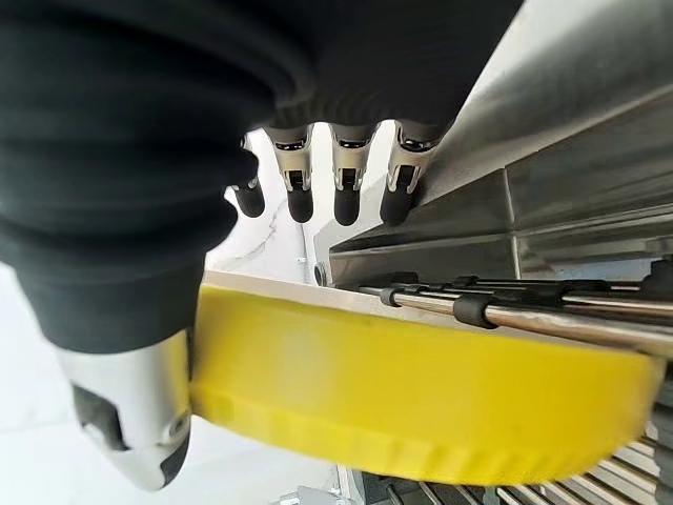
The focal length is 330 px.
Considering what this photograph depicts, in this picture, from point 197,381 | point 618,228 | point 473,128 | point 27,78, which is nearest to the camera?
point 27,78

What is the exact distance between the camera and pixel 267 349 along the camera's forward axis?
0.088m

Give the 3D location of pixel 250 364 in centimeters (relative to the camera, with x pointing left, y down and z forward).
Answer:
(1.8, 2.5, 8.8)

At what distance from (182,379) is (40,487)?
61.4 cm

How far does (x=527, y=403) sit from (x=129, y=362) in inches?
3.55

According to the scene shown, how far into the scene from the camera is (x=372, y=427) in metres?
0.082

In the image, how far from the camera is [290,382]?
85 millimetres

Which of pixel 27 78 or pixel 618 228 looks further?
pixel 618 228

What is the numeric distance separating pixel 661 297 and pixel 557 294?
27 millimetres

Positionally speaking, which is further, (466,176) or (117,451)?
(466,176)

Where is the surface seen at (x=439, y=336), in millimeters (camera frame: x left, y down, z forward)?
(-29, 16, 81)

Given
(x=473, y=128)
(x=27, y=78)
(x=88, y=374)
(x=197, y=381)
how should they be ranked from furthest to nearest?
(x=473, y=128) > (x=197, y=381) > (x=88, y=374) > (x=27, y=78)

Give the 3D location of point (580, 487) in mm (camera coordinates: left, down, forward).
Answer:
(-160, 133, 201)

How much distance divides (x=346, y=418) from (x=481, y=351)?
0.036 m

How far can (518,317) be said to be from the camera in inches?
4.12

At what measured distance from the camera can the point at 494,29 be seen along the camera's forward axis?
6.0 cm

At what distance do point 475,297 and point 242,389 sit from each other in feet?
0.284

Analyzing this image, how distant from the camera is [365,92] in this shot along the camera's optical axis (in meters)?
0.076

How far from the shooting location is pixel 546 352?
3.16 inches

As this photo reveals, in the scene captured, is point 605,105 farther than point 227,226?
Yes

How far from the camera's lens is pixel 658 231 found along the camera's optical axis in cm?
15.4

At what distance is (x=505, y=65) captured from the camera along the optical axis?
113mm
